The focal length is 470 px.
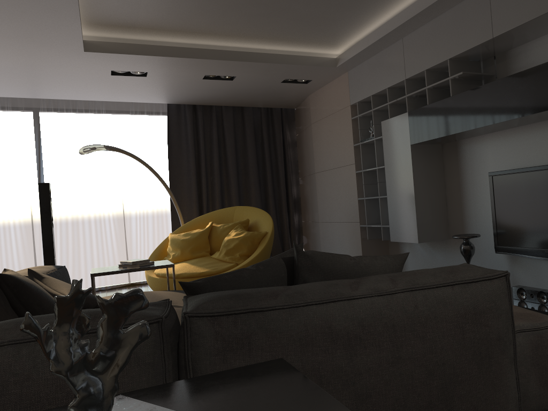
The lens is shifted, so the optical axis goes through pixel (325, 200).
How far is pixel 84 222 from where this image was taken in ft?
21.0

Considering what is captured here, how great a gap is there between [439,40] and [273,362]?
362 cm

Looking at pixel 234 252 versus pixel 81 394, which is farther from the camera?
pixel 234 252

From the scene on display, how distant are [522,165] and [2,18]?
164 inches

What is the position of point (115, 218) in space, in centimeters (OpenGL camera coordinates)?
(-293, -25, -657)

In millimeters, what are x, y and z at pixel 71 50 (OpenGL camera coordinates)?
(-2283, 1354, -4228)

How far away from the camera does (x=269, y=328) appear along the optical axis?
51.8 inches

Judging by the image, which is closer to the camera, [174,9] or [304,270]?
[304,270]

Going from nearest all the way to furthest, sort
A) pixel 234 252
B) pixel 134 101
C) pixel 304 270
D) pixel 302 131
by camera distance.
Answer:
pixel 304 270 < pixel 234 252 < pixel 134 101 < pixel 302 131

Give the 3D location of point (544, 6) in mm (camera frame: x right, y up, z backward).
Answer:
(1456, 1295, -3131)

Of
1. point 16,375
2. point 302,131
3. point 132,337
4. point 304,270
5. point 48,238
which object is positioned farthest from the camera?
point 302,131

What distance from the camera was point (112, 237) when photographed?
21.3ft

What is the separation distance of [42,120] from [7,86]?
39.2 inches

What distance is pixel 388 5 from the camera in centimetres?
424

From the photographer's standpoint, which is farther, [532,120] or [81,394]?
[532,120]

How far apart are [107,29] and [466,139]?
346cm

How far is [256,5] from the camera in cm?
403

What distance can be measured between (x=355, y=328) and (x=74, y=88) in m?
5.29

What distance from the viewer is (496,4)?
3.50 metres

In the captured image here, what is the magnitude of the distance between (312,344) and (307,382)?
1.05 ft

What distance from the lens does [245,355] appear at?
1284 millimetres

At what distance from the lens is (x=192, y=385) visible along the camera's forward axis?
1.05 meters

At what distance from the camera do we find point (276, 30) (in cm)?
464
